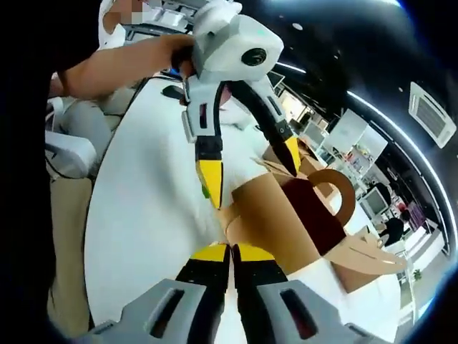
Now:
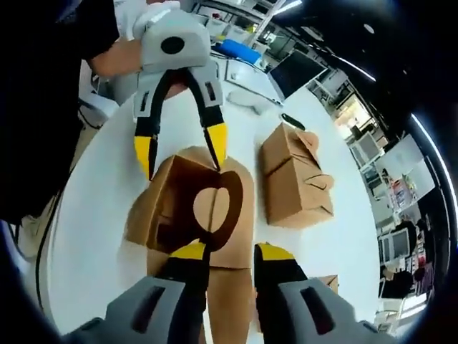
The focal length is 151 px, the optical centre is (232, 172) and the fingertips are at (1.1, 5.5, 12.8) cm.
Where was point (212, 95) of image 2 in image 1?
[278, 110]
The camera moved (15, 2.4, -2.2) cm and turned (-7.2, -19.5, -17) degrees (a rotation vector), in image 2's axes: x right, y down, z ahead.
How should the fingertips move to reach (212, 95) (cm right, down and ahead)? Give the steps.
Match in image 1: (278, 110)
Lens distortion: small
Without the rotation = (278, 110) rotated by (7.2, 19.5, 17) degrees = (375, 100)
Parallax in x = 375 - 212 = 163 px
Pixels from centre = 375 - 232 = 143 px
Depth = (focal length * move right - pixels from centre * move ahead) / parallax = (151 * 15 - 143 * (-2.2)) / 163 = (2265 - (-314.6)) / 163 = 2579.6 / 163 = 15.8 cm
Right of the camera ~ -2.3 cm
Down from the camera ~ -9.0 cm
From the fingertips = (right, down, depth) - fingertips = (-2.3, -9.0, 15.8) - (1.1, 5.5, 12.8) = (-3.4, -14.5, 3.0) cm
Would closing now pinch that exact spot? no
